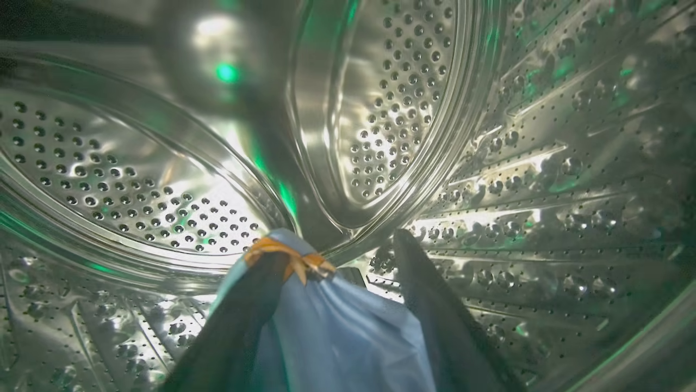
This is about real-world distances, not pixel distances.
(1) The spot at pixel x=317, y=52 to the spot at pixel x=318, y=65, how far?
Solution: 1.1 centimetres
(2) From this vantage point, how far off is the spot at pixel x=317, y=52?
[A] 22.0 centimetres
[B] 5.6 centimetres
[C] 11.1 centimetres
[D] 43.5 centimetres
Solution: A
(3) what depth is the spot at pixel x=318, y=65 at
[A] 46.8 centimetres
[B] 22.8 centimetres
[C] 11.1 centimetres
[D] 96.2 centimetres
Solution: B
